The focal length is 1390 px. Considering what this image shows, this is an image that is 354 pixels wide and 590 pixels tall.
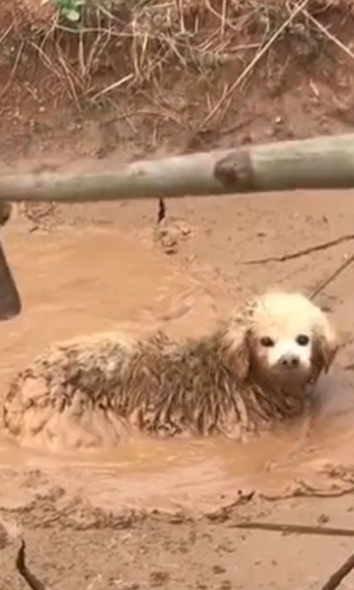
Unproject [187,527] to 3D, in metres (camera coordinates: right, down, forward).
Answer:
(0.03, 0.66, 3.89)

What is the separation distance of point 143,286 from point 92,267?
26 centimetres

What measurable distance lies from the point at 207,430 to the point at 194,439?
5cm

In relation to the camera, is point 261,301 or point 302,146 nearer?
point 302,146

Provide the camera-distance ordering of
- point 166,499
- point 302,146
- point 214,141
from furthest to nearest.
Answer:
point 214,141 → point 166,499 → point 302,146

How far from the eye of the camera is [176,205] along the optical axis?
18.9 ft

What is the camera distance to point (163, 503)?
403 centimetres

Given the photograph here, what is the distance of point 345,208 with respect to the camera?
18.7 ft

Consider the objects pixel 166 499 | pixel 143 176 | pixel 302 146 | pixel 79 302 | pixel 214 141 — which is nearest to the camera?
pixel 302 146

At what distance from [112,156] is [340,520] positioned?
9.14 ft

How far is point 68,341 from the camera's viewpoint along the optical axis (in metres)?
4.78

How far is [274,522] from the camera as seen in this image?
3.90 m

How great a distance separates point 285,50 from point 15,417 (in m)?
2.72

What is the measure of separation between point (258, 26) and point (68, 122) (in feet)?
3.11

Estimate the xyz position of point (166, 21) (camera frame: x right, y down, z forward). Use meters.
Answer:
(-0.05, -1.20, 6.37)

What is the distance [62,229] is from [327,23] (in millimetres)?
1685

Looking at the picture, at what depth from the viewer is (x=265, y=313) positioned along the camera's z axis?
14.2 ft

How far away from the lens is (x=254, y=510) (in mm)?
3969

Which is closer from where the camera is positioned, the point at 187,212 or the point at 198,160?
the point at 198,160

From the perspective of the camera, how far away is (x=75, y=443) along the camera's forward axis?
4.27 metres

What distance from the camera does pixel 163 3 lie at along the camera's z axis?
21.1 ft

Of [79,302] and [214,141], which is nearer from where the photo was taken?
[79,302]

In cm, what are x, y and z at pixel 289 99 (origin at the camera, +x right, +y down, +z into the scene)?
(50, -87, 637)
